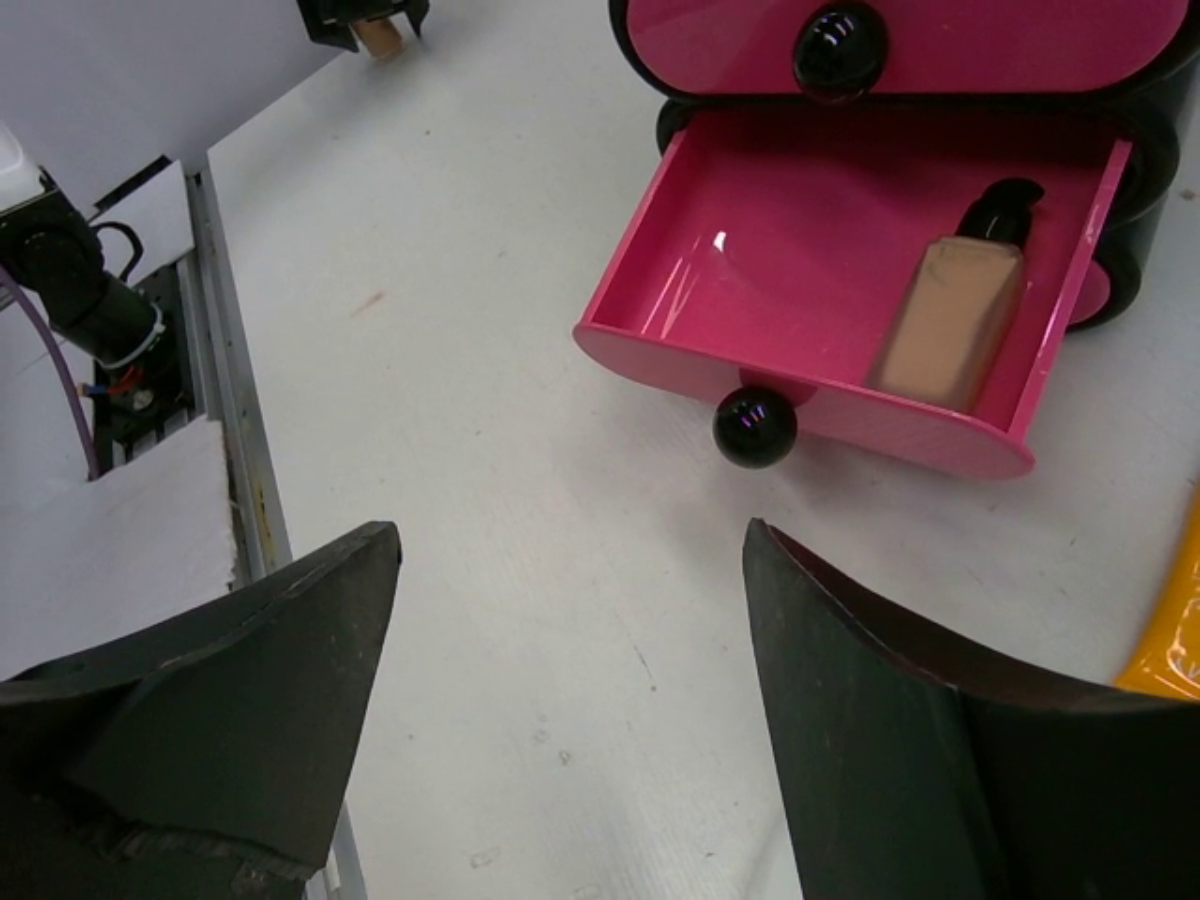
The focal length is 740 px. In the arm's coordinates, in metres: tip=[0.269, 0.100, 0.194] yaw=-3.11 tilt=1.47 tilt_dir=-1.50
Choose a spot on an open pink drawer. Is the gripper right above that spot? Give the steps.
Open pink drawer: at (844, 398)
Spot straight below the gripper: (741, 737)
Offset right in the picture ~ 0.061 m
Offset up in the picture ~ 0.082 m
Picture right, in the arm's axes = (cos(yaw), sin(yaw)) = (cos(-3.11), sin(-3.11)) = (-1.000, -0.032)
Picture up, in the arm's axes = (-sin(yaw), cos(yaw)) = (0.032, -1.000)
Move = offset right * picture right + offset up * picture up = 0.061 * (-1.000, -0.032) + 0.082 * (0.032, -1.000) = (-0.058, -0.084) m
Target = tip + move = (0.269, 0.100) + (-0.058, -0.084) = (0.211, 0.016) m
Distance to move = sqrt((-0.058)**2 + (-0.084)**2) = 0.102 m
Lined up (within 0.02 m)? 0.102 >= 0.02, so no
